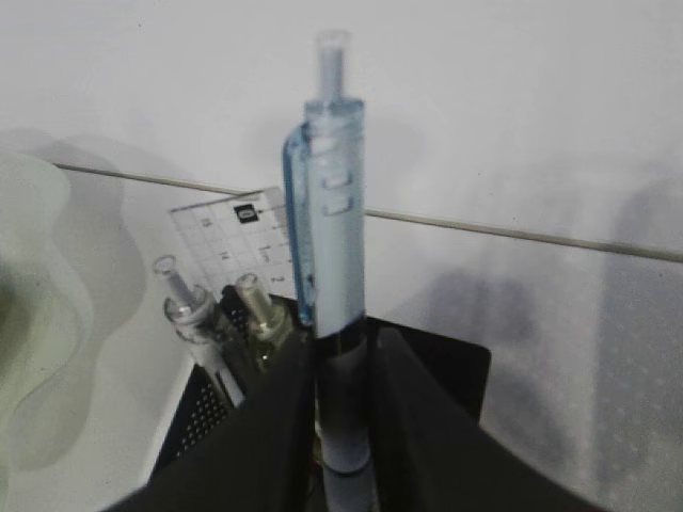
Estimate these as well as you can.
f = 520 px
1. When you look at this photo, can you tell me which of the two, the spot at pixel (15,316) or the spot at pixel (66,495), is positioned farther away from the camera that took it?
The spot at pixel (15,316)
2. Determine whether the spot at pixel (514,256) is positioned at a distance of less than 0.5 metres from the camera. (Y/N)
Y
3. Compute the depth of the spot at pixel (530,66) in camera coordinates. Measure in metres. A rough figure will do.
0.29 metres
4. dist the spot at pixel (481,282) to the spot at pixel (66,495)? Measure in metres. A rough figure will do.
0.21 metres
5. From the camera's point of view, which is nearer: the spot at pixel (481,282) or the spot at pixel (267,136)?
The spot at pixel (481,282)
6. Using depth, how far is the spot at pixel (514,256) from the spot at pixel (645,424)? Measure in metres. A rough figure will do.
0.08 metres
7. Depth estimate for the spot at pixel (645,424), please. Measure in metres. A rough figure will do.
0.21 metres
